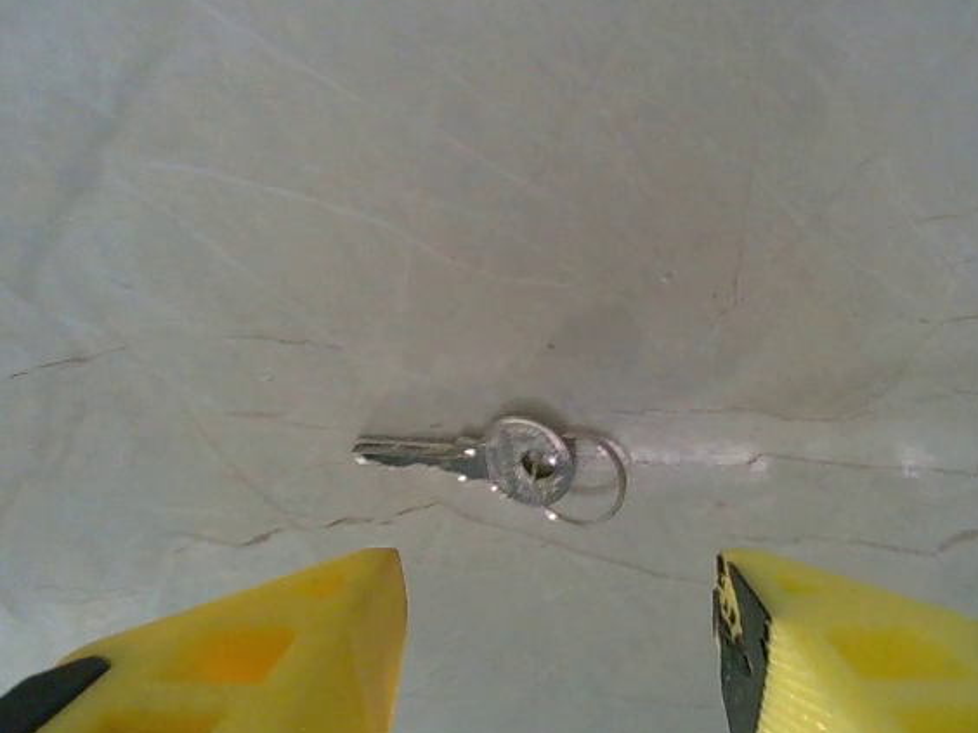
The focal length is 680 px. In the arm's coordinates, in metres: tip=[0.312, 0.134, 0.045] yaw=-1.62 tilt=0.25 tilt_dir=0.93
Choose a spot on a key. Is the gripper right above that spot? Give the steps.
Key: pixel (503, 463)
Where the gripper would land: (594, 465)
Offset right in the picture ≈ -0.018 m
Offset up in the picture ≈ -0.002 m
Picture right, in the arm's axes = (cos(yaw), sin(yaw)) = (cos(-1.62), sin(-1.62)) = (-0.049, -0.999)
Picture up, in the arm's axes = (-sin(yaw), cos(yaw)) = (0.999, -0.049)
Move = offset right * picture right + offset up * picture up = -0.018 * (-0.049, -0.999) + (-0.002) * (0.999, -0.049) = (-0.001, 0.018) m
Goal = tip + move = (0.312, 0.134) + (-0.001, 0.018) = (0.311, 0.152) m
Length of the move = sqrt((-0.001)^2 + 0.018^2) = 0.018 m
Lined up (within 0.02 m)? 0.018 < 0.02, so yes
